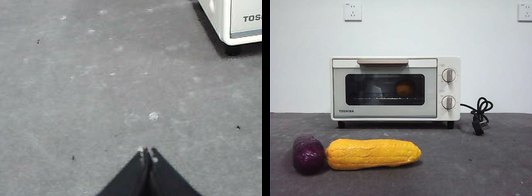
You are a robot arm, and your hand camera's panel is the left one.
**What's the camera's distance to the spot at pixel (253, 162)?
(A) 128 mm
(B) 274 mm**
B

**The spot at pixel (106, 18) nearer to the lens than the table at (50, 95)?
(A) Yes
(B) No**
B

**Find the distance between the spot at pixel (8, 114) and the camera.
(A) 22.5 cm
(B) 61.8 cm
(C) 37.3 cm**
C

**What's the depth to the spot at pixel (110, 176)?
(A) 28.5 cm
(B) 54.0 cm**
A

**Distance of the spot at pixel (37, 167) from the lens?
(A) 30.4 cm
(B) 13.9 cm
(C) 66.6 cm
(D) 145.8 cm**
A

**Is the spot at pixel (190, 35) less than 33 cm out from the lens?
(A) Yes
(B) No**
B

